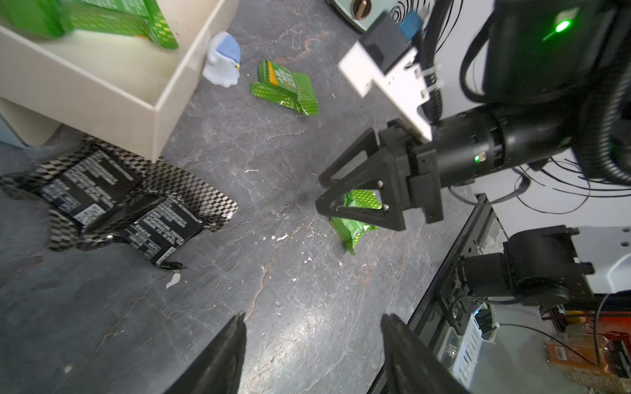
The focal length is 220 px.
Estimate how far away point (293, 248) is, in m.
0.23
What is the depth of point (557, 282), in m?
0.28
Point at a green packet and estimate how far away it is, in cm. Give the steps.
Location: (283, 86)
Endpoints: (259, 77), (316, 98)
Apparent span = √((316 − 259)² + (98 − 77)²) = 61 px
Real span ≈ 8.0 cm
Depth = focal length × real span / apparent span = 220 × 8.0 / 61 = 28.9 cm
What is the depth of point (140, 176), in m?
0.17
